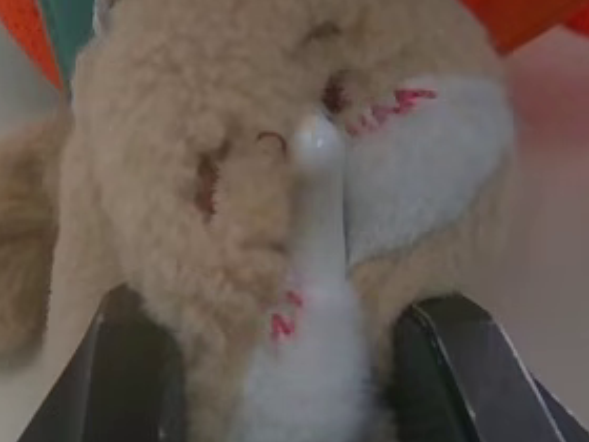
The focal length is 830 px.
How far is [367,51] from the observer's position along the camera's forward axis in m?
0.089

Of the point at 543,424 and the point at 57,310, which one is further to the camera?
the point at 57,310

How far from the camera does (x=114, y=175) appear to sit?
82 millimetres

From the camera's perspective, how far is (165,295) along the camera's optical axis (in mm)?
78

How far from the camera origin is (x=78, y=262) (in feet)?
0.293

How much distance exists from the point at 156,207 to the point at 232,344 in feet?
0.049

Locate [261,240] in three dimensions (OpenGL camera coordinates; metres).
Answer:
(-0.003, -0.002, -0.079)

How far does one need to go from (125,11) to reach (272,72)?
0.018 meters

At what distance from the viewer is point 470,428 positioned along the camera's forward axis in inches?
2.69

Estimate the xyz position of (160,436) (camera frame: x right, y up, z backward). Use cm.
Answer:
(-1.0, -1.7, -6.4)

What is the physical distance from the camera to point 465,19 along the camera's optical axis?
9.6 centimetres

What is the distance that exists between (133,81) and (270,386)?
0.109 feet

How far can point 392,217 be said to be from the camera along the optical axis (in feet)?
0.279

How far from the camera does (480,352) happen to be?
0.248ft

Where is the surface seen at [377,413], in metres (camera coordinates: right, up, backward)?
(0.008, -0.018, -0.079)

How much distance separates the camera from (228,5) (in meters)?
0.085

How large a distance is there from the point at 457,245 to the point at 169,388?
0.112 ft
